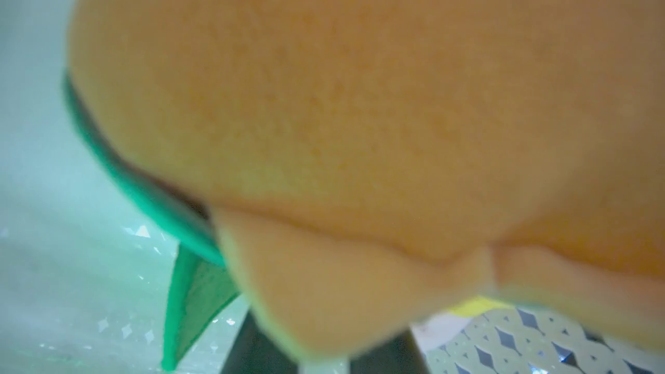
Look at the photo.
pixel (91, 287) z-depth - 124 mm.
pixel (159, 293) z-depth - 142 mm.
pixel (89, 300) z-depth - 125 mm.
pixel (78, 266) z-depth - 118 mm.
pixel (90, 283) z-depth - 123 mm.
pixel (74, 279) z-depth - 118 mm.
